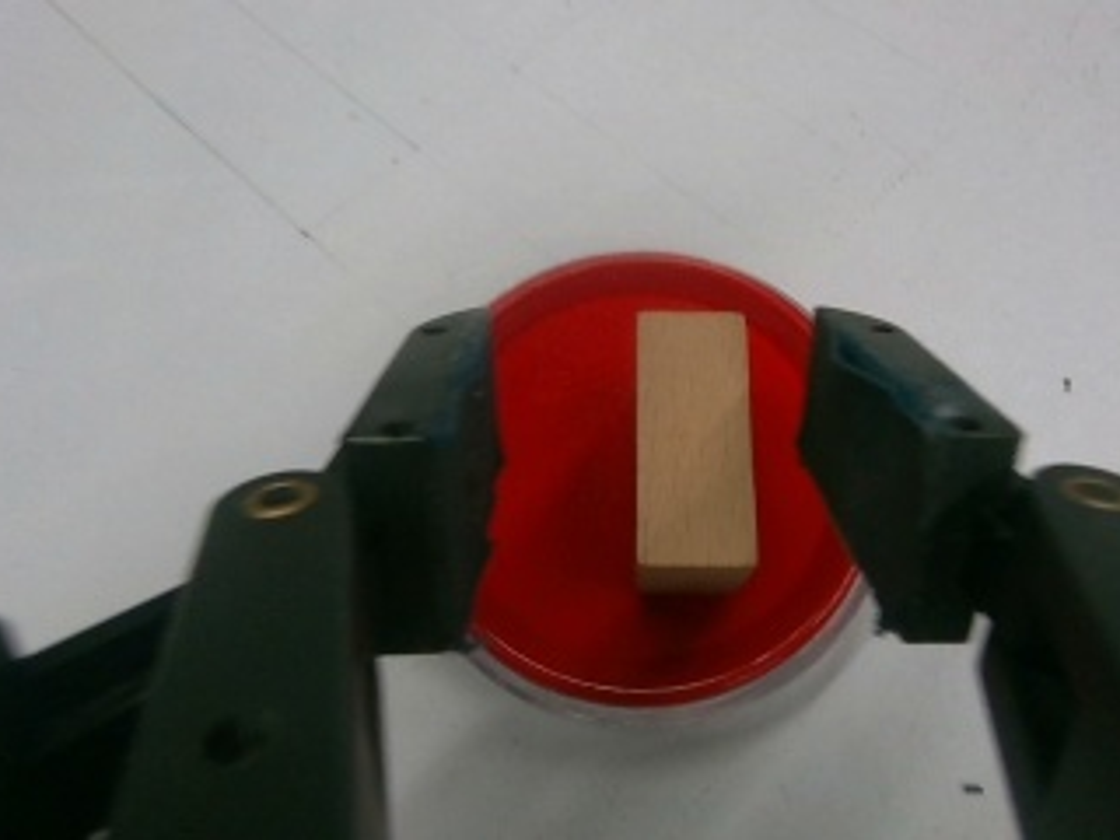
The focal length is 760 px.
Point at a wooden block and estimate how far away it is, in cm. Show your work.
Position in the image: (694, 449)
Endpoints: (638, 453), (750, 453)
Size in pixels = 750 − 638 = 112 px
Actual size ≈ 1.4 cm
Depth = focal length × actual size ÷ size in pixels = 760 × 1.4 ÷ 112 = 9.5 cm
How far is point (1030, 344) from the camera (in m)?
0.144
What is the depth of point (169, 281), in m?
0.155
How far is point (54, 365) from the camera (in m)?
0.149
